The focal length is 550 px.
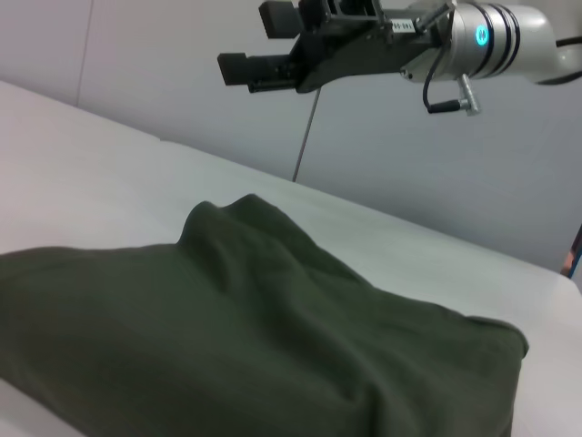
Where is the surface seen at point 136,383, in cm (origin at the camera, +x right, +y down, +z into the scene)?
(-6.8, 7.4, 25.5)

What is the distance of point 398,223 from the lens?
72.8cm

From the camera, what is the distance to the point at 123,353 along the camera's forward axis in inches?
10.51

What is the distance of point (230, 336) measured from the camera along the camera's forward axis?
1.011ft

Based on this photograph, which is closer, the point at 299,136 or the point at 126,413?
the point at 126,413

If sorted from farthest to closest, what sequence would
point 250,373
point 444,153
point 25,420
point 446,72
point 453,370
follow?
point 444,153
point 446,72
point 453,370
point 250,373
point 25,420

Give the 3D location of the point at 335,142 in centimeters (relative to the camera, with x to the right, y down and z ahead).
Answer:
(7.2, -11.5, 79.4)

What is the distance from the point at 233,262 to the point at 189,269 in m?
0.03

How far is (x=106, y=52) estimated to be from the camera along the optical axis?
87.1 centimetres

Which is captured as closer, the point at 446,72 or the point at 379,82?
the point at 446,72

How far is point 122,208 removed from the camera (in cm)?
49.7

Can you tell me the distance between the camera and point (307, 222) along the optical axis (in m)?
0.61

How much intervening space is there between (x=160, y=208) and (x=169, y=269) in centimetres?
16.7

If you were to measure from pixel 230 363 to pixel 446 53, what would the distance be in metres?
0.29

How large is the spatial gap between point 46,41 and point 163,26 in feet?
0.68

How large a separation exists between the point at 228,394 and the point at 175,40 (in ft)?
2.25

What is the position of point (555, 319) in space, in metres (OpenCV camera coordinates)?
(0.258, 0.093, 0.536)

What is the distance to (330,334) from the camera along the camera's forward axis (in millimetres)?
323

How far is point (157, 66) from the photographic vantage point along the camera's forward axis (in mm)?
851

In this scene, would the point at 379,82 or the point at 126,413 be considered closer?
the point at 126,413

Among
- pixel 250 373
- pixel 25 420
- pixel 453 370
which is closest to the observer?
pixel 25 420

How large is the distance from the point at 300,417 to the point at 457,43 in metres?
0.30

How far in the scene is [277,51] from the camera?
0.79 meters
